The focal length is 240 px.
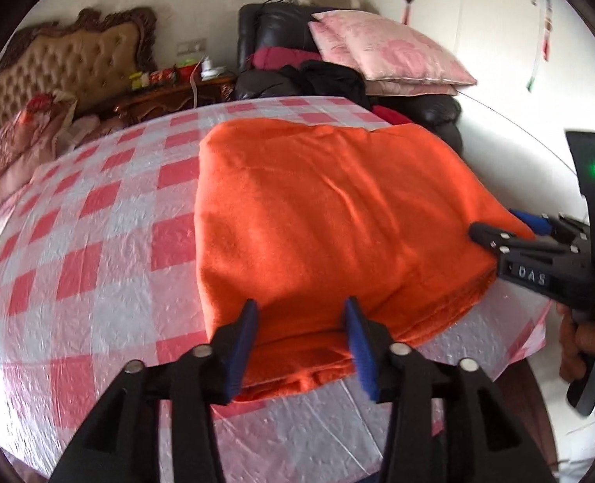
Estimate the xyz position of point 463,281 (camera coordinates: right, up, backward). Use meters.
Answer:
(0.108, -0.025, -0.130)

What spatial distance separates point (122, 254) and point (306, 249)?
16.3 cm

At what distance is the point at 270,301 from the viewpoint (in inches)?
4.63

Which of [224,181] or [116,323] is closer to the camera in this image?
[116,323]

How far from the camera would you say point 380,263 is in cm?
13.5

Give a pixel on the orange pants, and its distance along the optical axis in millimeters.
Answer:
(334, 224), 152 millimeters

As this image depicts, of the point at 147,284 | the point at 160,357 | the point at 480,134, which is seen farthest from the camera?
the point at 480,134

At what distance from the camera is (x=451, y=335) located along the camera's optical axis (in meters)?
0.141

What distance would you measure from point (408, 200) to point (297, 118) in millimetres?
242

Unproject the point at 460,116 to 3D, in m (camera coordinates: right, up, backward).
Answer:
(0.721, 0.568, -0.792)

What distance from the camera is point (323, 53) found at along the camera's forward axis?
79.4 centimetres

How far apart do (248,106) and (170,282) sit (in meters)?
0.374

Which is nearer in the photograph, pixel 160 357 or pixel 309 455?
pixel 309 455

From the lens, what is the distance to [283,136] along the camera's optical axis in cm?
23.9

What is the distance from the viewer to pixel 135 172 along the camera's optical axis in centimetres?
26.2

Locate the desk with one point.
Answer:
(89, 263)

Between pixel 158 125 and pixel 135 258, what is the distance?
358 mm

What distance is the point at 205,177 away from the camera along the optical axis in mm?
189

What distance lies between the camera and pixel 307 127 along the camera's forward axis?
0.255 meters
